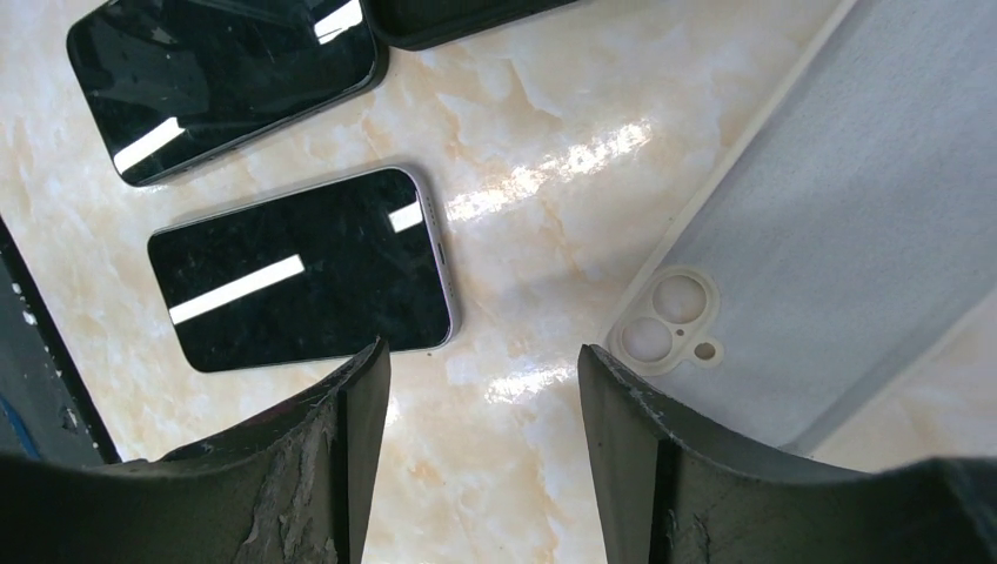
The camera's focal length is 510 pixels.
Question: distance from fingertips to the pale grey case @ (823, 225)?
Answer: 10.6 centimetres

